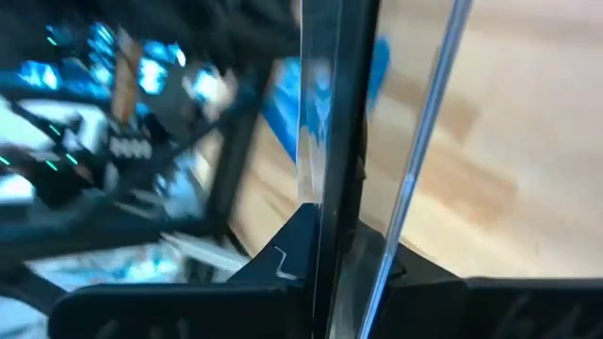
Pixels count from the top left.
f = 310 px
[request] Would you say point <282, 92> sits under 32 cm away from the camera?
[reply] No.
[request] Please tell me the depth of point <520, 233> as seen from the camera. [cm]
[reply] Maybe 20.9 cm.
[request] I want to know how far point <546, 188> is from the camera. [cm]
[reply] It's about 19.9 cm away.
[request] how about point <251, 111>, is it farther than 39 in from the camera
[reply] No.
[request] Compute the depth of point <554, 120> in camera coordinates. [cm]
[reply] Looks like 19.7 cm.
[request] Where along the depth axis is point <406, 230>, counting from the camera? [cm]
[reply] 27.4 cm, roughly.
